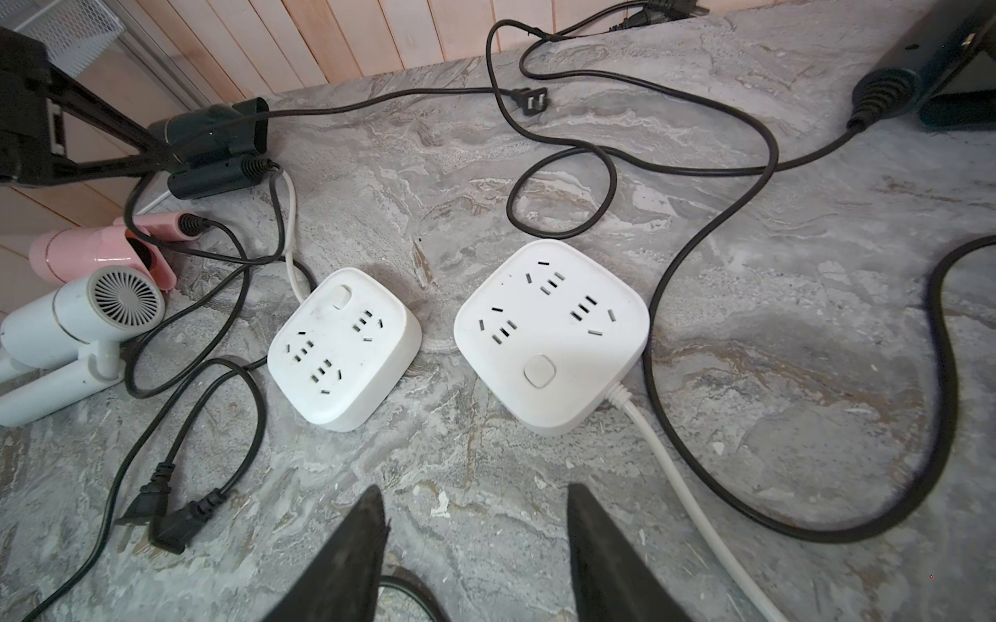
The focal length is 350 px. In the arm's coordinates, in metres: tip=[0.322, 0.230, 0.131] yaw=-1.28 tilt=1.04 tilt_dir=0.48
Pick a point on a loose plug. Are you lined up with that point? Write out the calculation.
Loose plug: pixel (533, 100)
Spot straight below the gripper: (545, 520)
Gap right in the image: about 0.023 m, ignoring height (the point only appears left of the landing spot because of the viewpoint)
Gap up in the image: about 0.343 m
Image right, in the arm's axes = (cos(yaw), sin(yaw)) = (cos(-1.28), sin(-1.28)) = (0.287, -0.958)
Image up, in the arm's axes = (-sin(yaw), cos(yaw)) = (0.958, 0.287)
Move = gap right * image right + gap up * image up = 0.023 * (0.287, -0.958) + 0.343 * (0.958, 0.287) = (0.335, 0.076) m
New position = tip + move = (0.322, 0.230) + (0.335, 0.076) = (0.657, 0.306) m
Distance to move = sqrt(0.335^2 + 0.076^2) = 0.344 m
Lined up (within 0.02 m)? 0.344 >= 0.02, so no
